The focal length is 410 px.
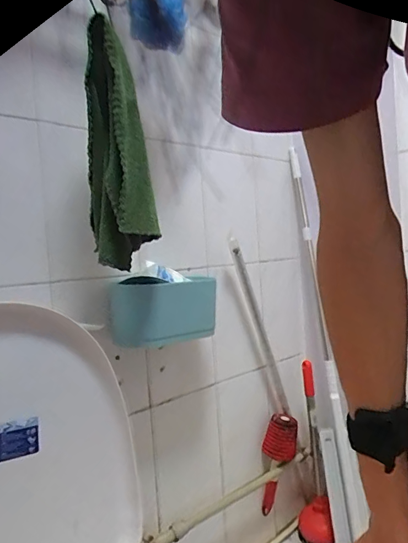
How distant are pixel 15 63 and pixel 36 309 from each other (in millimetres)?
459

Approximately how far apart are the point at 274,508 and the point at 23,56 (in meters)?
1.316

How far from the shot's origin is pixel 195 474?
102.0cm

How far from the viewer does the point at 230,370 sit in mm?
1128

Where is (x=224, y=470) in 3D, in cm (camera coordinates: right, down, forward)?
(5.2, 52.0, 108.1)

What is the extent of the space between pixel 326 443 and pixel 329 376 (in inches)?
7.24

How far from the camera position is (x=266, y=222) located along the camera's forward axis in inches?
48.75

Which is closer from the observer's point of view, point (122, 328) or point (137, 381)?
point (122, 328)

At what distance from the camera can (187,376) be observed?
102.3 centimetres

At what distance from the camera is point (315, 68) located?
0.944 feet

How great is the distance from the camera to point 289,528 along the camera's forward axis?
1.262 m

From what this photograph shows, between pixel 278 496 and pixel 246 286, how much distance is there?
0.654m

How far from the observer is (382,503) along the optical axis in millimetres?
334

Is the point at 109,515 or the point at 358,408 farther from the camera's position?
the point at 109,515

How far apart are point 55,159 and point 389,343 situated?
709mm

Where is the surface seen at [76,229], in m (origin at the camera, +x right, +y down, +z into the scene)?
(-0.267, -0.089, 0.870)

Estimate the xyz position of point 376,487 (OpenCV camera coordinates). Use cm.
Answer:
(14.0, 17.6, 33.7)

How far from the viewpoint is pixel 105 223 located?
66.8 cm

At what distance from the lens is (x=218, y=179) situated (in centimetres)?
110.6

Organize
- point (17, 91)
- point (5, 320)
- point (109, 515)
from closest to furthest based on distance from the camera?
1. point (5, 320)
2. point (109, 515)
3. point (17, 91)

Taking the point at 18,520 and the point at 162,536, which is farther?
the point at 162,536

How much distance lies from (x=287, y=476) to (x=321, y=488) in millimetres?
102

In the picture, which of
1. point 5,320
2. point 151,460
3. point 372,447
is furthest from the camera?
point 151,460
